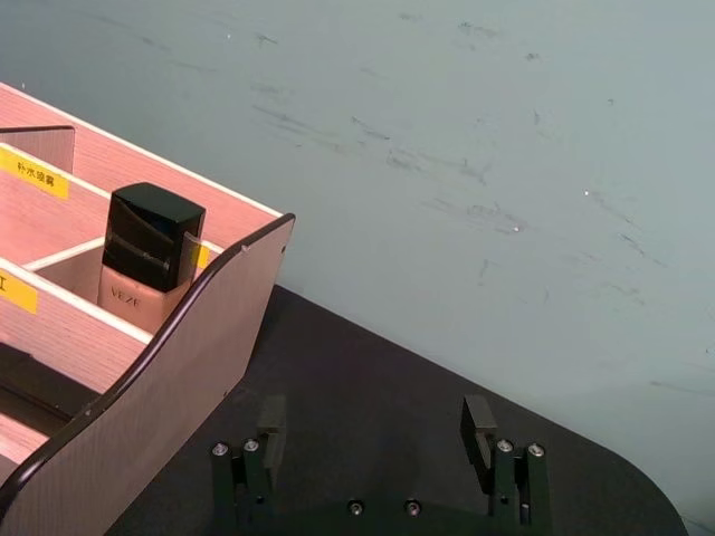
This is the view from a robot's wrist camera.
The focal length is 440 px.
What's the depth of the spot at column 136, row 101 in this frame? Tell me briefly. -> I'd estimate 46.0 centimetres.
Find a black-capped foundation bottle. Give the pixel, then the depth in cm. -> column 149, row 251, 20.9 centimetres
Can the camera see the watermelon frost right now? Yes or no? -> no
